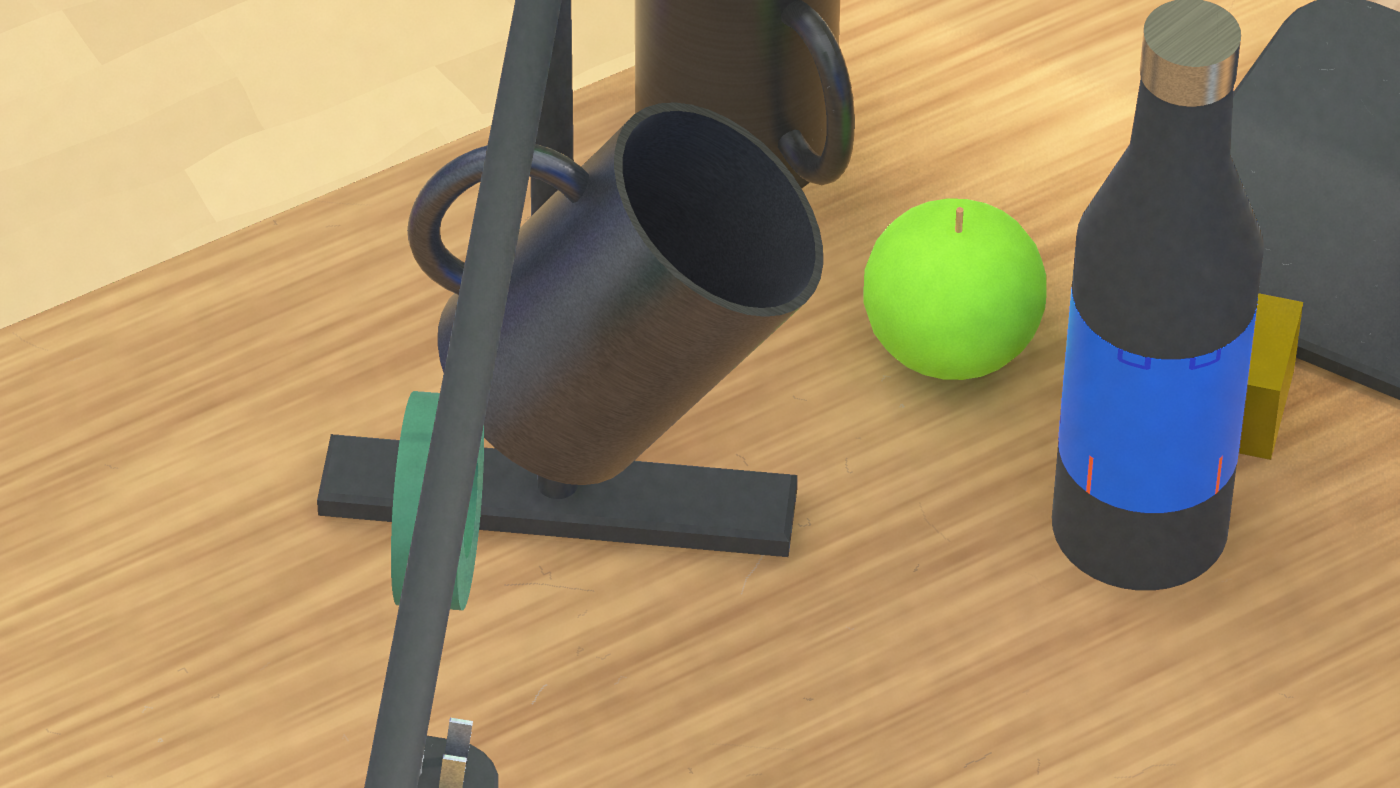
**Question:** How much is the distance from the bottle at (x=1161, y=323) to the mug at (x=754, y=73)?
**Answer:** 0.23 meters

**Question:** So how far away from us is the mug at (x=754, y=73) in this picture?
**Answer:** 1.85 meters

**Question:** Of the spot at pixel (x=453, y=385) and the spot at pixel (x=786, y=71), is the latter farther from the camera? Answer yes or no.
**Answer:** Yes

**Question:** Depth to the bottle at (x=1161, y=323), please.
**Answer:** 1.68 meters

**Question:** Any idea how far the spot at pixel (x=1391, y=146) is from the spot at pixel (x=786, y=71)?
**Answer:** 0.22 meters

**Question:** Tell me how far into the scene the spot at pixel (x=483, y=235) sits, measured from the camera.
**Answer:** 1.52 meters

